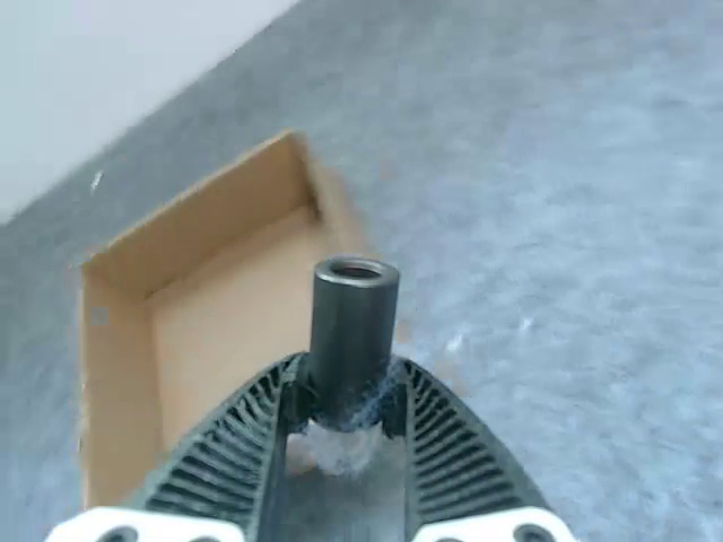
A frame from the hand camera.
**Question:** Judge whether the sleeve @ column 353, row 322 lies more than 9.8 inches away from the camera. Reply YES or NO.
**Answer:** NO

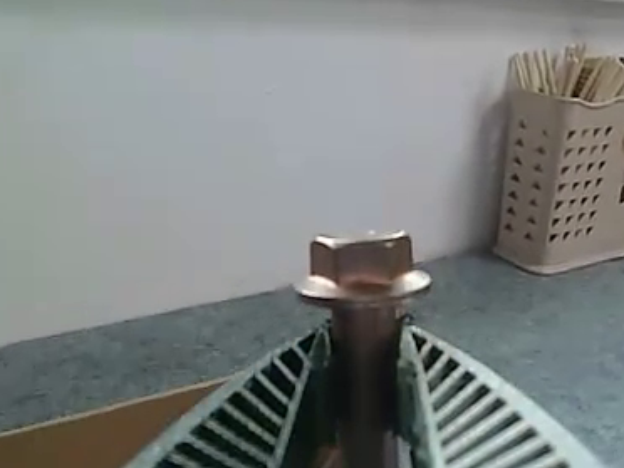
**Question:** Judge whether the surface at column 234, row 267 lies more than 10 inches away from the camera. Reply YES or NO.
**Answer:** YES

